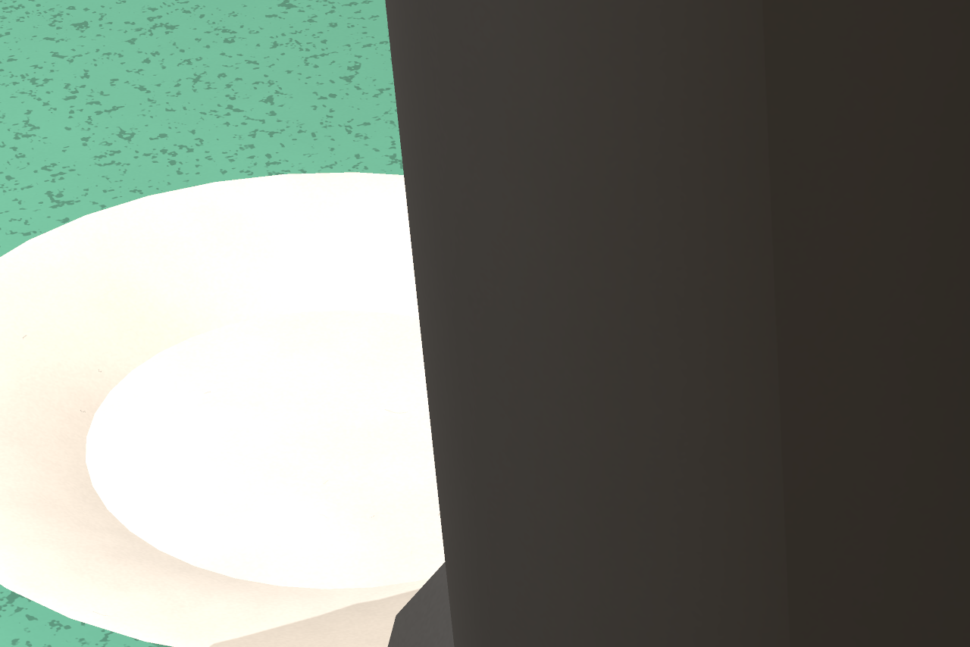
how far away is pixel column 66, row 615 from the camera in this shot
The z-distance from the camera to pixel column 66, row 615 is 625 millimetres.
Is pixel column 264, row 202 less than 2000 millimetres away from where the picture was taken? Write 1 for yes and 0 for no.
1
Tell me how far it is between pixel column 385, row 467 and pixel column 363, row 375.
As the crow flies, pixel column 385, row 467 to pixel column 363, row 375 is 34 millimetres.
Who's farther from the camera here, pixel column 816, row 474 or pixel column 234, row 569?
Of the pair pixel column 816, row 474 and pixel column 234, row 569, the one farther out is pixel column 234, row 569.
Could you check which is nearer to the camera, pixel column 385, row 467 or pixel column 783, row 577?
Depth-wise, of pixel column 385, row 467 and pixel column 783, row 577, the nearer is pixel column 783, row 577.
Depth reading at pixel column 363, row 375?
In camera coordinates, pixel column 363, row 375 has a depth of 715 millimetres.
